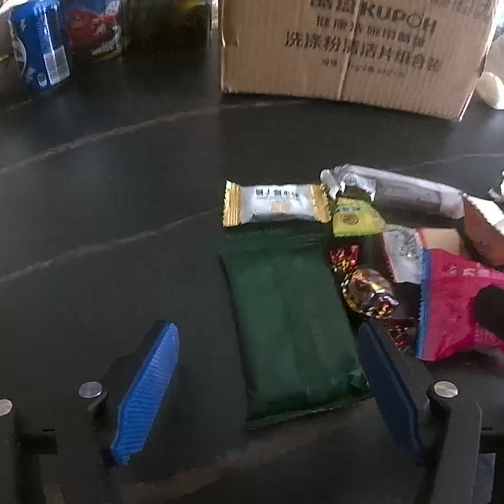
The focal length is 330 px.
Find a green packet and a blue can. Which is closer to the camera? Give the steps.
Green packet: at (289, 326), depth ~ 13.5 cm
Blue can: at (39, 41), depth ~ 22.4 cm
Depths: 13.5 < 22.4
Closer: green packet
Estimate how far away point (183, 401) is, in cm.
11.8
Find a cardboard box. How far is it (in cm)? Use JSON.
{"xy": [354, 19], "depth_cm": 20.0}
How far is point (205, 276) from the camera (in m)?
0.156
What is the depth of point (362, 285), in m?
0.138
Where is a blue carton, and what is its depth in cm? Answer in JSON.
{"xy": [95, 14], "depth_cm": 27.4}
